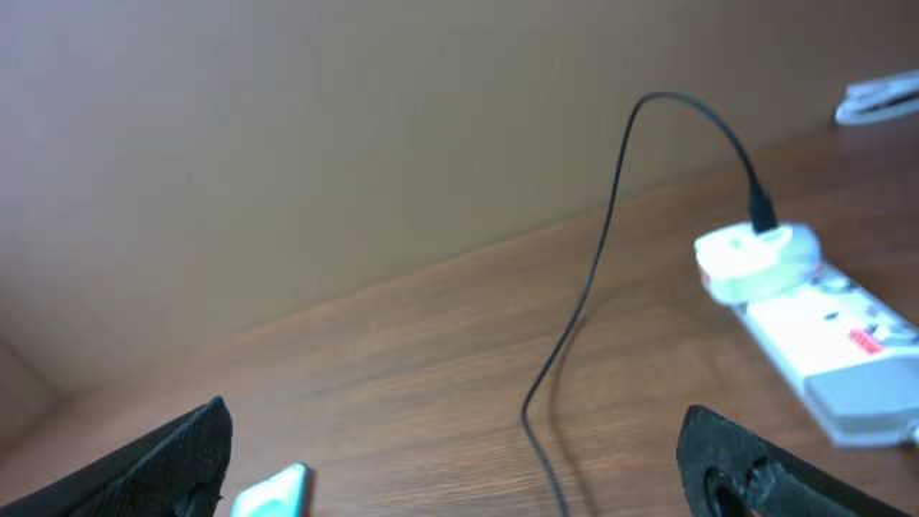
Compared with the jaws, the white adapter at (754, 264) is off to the right.
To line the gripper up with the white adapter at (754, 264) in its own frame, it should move 7.7 inches to the right and 2.3 inches down.
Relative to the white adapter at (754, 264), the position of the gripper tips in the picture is lower.
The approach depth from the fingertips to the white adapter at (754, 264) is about 8.0 inches.
